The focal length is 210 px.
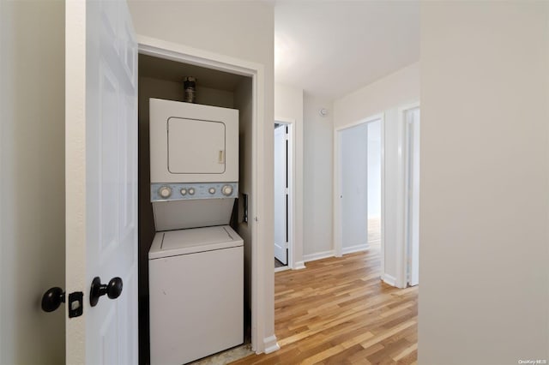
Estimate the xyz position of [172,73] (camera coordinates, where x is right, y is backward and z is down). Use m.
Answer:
(-0.94, -1.93, -1.01)

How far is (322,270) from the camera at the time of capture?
2.98 m

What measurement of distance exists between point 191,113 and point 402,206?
249 centimetres

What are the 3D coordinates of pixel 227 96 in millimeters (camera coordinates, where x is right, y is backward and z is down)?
(-518, -2320, -956)

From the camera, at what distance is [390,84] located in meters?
2.62

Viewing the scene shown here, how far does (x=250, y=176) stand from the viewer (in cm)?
171

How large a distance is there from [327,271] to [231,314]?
1797mm

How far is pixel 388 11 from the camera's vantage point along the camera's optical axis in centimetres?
164

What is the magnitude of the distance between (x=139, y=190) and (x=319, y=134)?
2.59 metres

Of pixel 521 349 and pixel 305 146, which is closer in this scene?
pixel 521 349

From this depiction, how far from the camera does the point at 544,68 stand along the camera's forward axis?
69cm

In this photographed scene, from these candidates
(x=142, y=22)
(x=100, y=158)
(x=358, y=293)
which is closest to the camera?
(x=100, y=158)

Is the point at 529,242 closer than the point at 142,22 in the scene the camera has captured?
Yes

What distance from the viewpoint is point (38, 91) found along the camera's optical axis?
0.61 meters

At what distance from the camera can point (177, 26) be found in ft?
4.33

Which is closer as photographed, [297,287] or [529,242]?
[529,242]

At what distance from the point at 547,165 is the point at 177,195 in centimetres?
182

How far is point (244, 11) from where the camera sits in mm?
1508

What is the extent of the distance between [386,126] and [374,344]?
2342mm

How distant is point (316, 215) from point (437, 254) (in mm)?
2359

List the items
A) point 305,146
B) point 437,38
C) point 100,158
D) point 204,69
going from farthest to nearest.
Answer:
1. point 305,146
2. point 204,69
3. point 437,38
4. point 100,158

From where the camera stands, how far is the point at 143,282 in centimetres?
207

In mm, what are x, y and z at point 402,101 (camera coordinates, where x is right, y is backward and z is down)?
(1523, -2484, -962)
